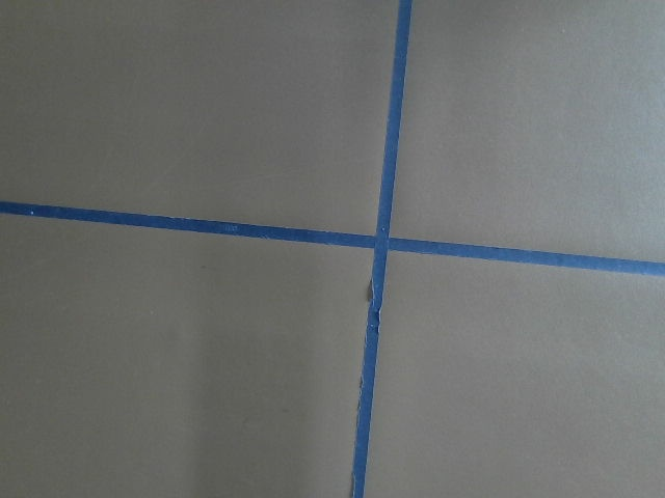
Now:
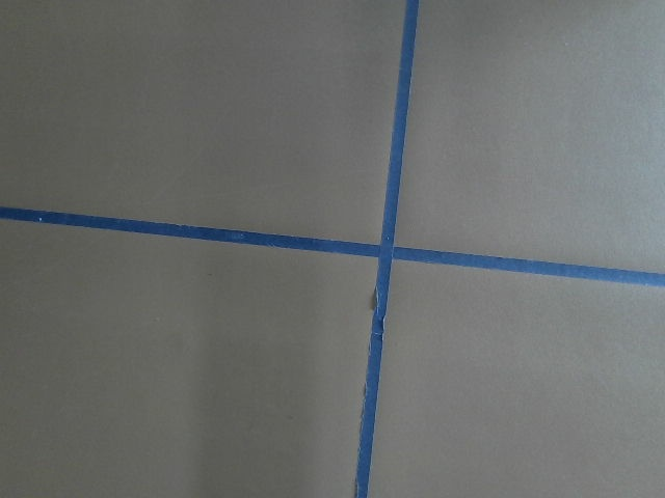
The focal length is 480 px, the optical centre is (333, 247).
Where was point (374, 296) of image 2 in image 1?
[370, 287]
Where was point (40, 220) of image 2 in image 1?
[31, 214]
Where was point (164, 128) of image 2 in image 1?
[156, 119]
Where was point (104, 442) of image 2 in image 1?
[99, 437]
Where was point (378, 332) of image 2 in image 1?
[374, 324]
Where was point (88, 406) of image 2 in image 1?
[83, 400]
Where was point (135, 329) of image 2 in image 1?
[129, 323]
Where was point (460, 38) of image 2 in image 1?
[456, 25]
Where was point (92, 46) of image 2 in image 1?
[83, 36]
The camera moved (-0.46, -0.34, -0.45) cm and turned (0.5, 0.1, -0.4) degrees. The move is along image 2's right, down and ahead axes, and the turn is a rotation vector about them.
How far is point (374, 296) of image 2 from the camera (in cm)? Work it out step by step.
Match in image 1: (370, 287)
Lens distortion: small
With the camera's turn undone = (370, 287) rotated by (-0.5, -0.1, 0.4) degrees = (369, 291)
Disparity in x = 369 - 374 = -5 px, too small to triangulate
Depth ≈ 38.3 cm
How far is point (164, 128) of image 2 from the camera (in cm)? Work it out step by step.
Match in image 1: (156, 119)
Lens distortion: small
With the camera's turn undone = (156, 119) rotated by (-0.5, -0.1, 0.4) degrees = (156, 122)
Disparity in x = 156 - 164 = -8 px, too small to triangulate
Depth ≈ 39.8 cm
